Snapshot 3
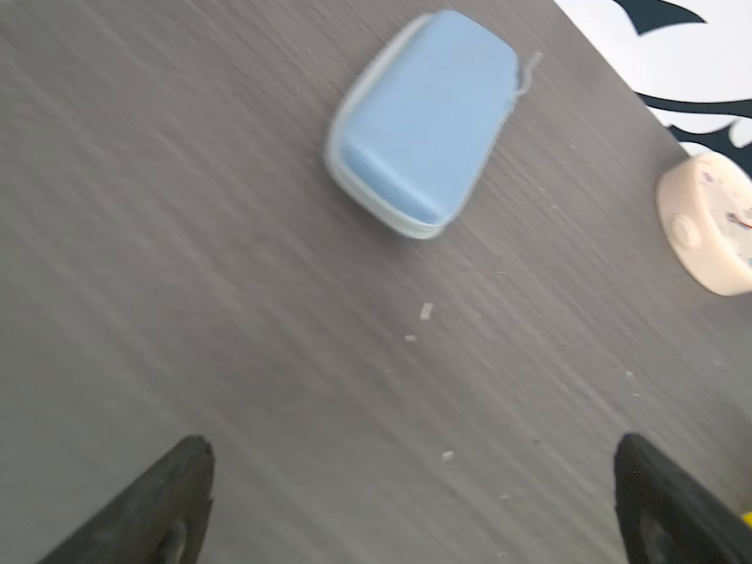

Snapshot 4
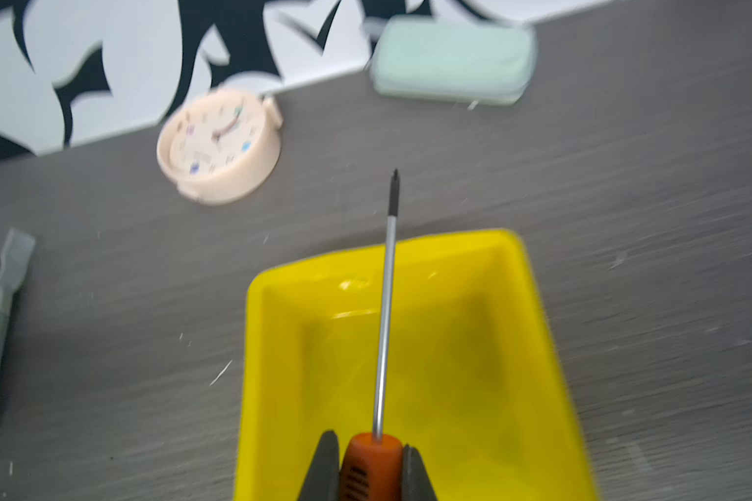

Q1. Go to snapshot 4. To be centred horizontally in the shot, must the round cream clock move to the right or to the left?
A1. Right.

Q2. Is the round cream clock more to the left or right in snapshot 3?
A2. Right.

